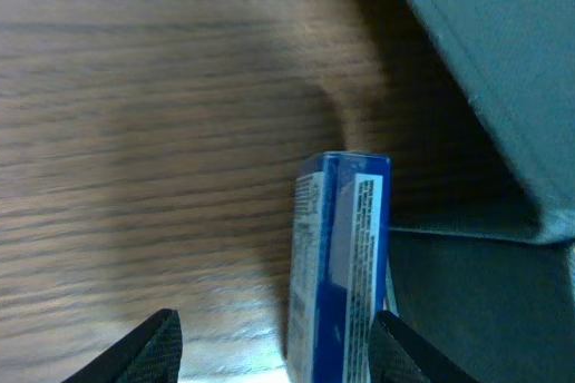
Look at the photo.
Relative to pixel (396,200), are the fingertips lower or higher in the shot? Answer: The fingertips are lower in the shot.
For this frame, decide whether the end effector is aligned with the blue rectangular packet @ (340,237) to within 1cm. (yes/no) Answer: no
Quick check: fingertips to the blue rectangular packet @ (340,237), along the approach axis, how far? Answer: The blue rectangular packet @ (340,237): 1.5cm.
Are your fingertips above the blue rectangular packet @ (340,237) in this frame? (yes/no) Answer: No.
